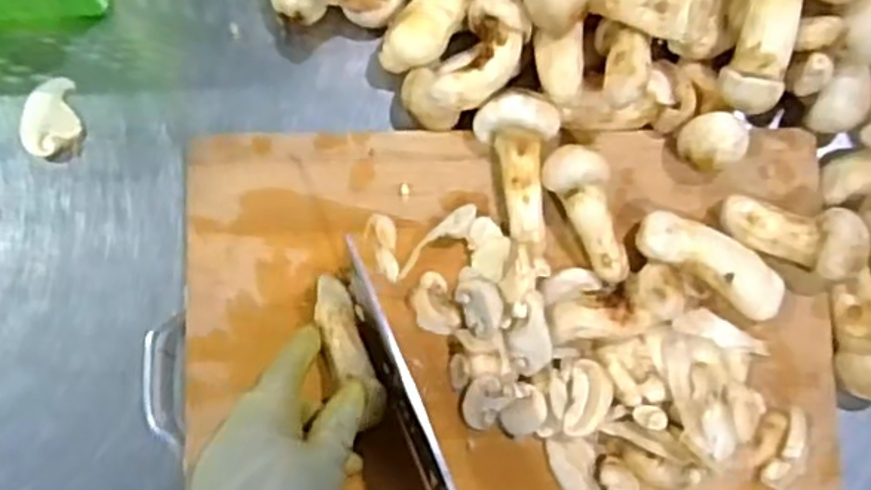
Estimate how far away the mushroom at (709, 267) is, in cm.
50.1
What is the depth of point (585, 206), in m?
0.48
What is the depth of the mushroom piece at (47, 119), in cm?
51.0
